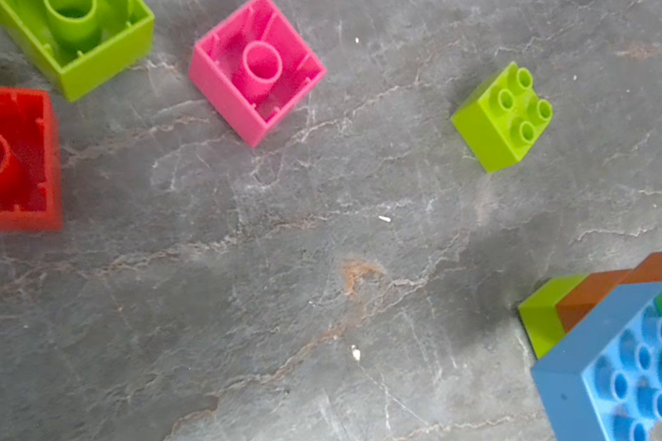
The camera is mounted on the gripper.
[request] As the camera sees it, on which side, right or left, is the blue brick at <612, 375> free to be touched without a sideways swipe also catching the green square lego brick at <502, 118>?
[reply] Right.
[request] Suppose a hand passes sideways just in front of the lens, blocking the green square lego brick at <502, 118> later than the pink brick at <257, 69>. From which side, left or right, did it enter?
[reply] Left.
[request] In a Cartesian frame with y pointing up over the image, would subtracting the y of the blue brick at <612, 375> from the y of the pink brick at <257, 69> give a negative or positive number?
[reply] Positive.
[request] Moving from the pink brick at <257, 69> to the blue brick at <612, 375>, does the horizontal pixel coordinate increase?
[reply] Yes.
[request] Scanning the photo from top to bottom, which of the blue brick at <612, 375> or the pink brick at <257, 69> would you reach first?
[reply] The pink brick.
